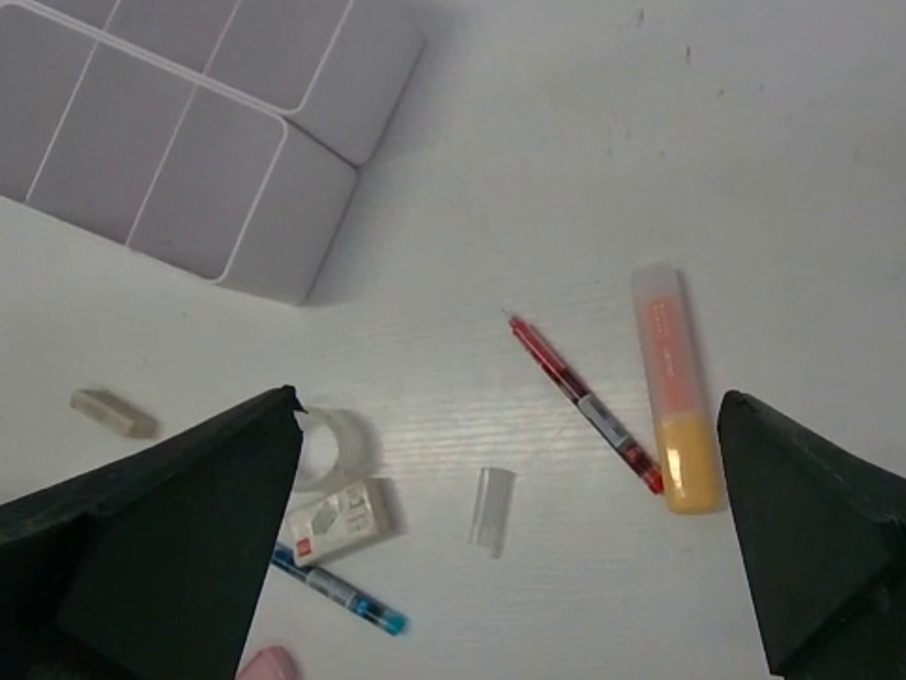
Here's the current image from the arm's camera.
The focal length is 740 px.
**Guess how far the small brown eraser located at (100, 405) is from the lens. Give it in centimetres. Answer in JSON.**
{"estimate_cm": 45.0}

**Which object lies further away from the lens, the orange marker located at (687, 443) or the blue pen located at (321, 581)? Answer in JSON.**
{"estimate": "blue pen"}

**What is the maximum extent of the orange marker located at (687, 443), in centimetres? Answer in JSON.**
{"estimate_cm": 11.9}

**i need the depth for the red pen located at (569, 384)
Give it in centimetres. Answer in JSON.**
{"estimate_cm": 36.8}

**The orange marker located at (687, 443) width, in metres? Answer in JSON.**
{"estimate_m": 0.023}

